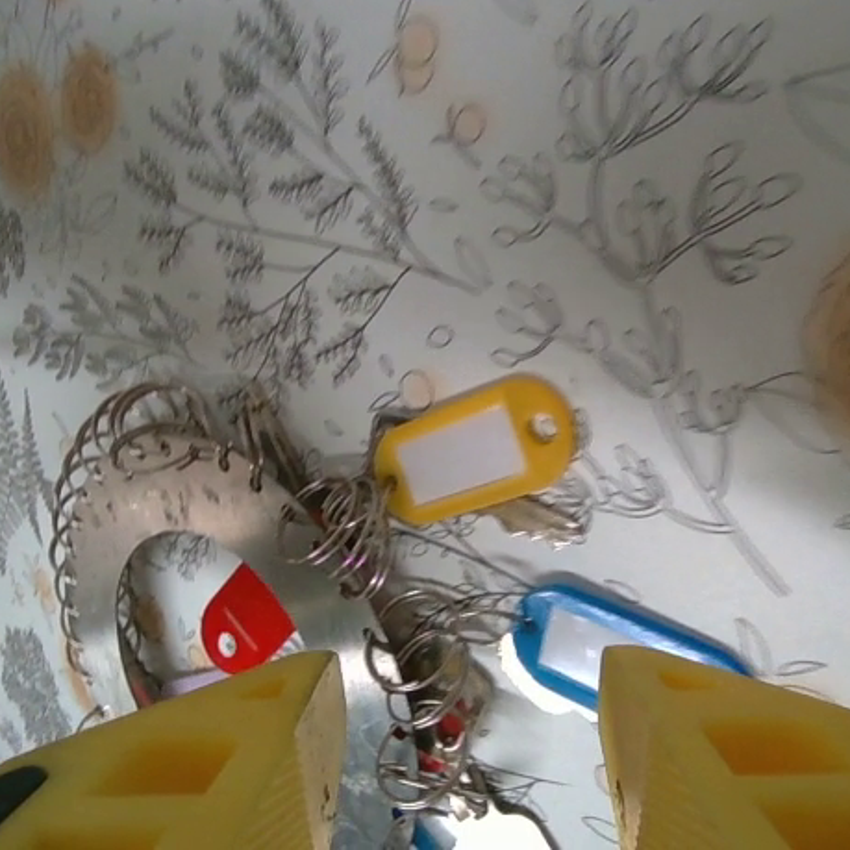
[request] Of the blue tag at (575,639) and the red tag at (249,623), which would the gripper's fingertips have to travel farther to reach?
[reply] red tag
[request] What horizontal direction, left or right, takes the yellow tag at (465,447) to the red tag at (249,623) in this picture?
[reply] left
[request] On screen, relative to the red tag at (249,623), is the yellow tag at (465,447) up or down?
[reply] up
